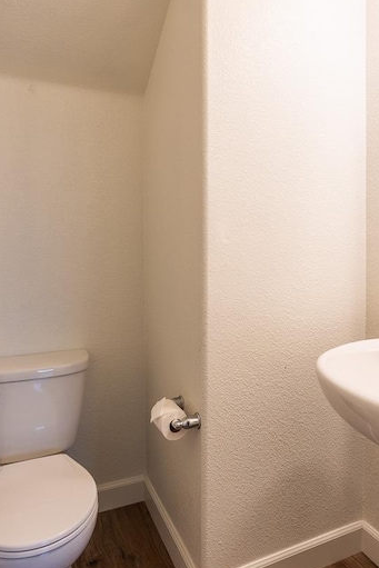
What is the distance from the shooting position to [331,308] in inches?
62.5

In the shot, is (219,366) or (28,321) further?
(28,321)

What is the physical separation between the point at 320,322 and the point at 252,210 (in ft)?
1.55

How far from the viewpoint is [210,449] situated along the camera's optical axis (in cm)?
149

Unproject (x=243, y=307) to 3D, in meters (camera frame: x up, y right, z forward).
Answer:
(-0.06, 0.17, 1.45)

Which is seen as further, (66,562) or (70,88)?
(70,88)

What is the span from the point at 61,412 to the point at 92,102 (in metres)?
1.22

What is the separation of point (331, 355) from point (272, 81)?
0.85 metres

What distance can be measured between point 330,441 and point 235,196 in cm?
92

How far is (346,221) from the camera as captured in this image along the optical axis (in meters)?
1.56

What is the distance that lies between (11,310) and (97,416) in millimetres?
573

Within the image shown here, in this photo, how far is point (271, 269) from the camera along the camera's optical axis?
4.82ft

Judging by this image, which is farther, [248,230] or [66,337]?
[66,337]

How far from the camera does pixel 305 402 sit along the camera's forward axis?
160 cm

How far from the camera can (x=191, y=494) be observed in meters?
1.63

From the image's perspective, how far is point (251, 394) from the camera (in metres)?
1.52

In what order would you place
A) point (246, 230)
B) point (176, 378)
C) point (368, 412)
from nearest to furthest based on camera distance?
point (368, 412) → point (246, 230) → point (176, 378)

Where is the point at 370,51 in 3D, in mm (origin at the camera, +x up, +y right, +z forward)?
(820, 641, 1459)

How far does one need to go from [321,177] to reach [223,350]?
2.14ft

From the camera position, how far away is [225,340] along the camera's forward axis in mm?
1448

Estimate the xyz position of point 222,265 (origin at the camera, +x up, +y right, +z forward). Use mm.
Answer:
(64, 104, 1399)

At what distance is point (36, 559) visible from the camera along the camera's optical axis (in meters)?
1.38

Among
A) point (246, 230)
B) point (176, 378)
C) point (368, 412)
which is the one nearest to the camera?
point (368, 412)
